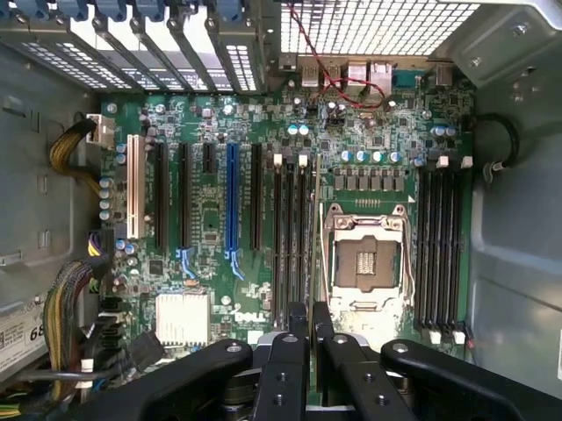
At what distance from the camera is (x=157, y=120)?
0.967 ft

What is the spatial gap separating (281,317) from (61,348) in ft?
0.532

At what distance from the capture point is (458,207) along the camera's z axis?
29.4 centimetres

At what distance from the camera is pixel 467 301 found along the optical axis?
0.299m

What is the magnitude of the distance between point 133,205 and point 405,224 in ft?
0.746

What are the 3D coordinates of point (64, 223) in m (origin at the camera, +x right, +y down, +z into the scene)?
(-0.164, 0.007, 0.261)

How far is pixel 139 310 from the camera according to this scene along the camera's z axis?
0.990 ft

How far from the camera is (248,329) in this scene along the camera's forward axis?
0.993 ft

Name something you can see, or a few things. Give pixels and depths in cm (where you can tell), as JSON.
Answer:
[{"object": "ram", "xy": [316, 229]}, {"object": "CPU socket", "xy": [365, 260], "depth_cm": 29.7}]

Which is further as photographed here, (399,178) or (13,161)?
(399,178)

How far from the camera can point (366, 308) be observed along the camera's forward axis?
0.974 ft

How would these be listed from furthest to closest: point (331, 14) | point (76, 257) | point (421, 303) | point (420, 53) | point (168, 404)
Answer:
point (421, 303), point (76, 257), point (420, 53), point (331, 14), point (168, 404)

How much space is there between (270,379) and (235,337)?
23.1cm

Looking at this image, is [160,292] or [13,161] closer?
[13,161]

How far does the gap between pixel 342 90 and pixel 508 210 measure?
158 millimetres

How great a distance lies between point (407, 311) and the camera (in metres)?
0.299

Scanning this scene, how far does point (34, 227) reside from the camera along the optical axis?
0.229 metres

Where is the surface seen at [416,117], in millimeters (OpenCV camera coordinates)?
(117, -83, 295)
